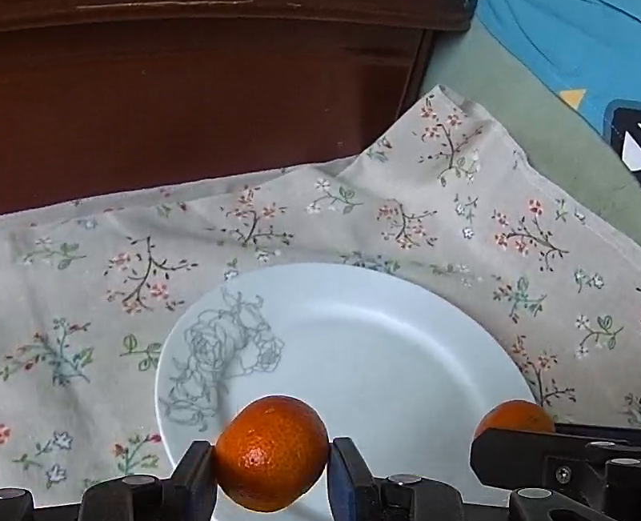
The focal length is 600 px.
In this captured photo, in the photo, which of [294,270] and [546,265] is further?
[546,265]

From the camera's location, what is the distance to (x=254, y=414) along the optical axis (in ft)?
0.478

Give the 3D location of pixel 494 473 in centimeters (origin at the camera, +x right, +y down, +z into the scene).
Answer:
(5.6, 6.6, 17.5)

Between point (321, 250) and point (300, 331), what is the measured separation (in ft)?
0.269

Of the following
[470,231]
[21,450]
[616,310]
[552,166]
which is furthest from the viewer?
[470,231]

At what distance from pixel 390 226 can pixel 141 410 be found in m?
0.240

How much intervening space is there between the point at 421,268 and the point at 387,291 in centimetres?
4.7

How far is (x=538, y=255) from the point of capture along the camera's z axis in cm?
39.8

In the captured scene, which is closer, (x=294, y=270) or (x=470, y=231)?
(x=294, y=270)

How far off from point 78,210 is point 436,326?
232mm

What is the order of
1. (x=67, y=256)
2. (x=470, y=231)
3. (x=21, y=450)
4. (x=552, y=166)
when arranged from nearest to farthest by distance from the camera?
(x=21, y=450), (x=67, y=256), (x=552, y=166), (x=470, y=231)

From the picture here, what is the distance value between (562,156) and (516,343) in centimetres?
13.0

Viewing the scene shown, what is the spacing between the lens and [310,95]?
414mm

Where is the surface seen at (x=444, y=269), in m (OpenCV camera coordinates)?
(0.087, 0.006, 0.415)

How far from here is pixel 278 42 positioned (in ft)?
1.213

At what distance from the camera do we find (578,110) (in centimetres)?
35.8

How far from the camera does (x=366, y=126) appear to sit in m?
0.463

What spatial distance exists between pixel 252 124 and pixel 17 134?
0.524 ft

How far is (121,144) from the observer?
357mm

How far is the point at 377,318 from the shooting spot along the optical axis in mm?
356

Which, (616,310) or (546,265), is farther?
(546,265)

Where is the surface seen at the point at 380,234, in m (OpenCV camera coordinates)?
(0.044, -0.019, 0.433)

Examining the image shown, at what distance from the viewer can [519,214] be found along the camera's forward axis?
39.6 cm
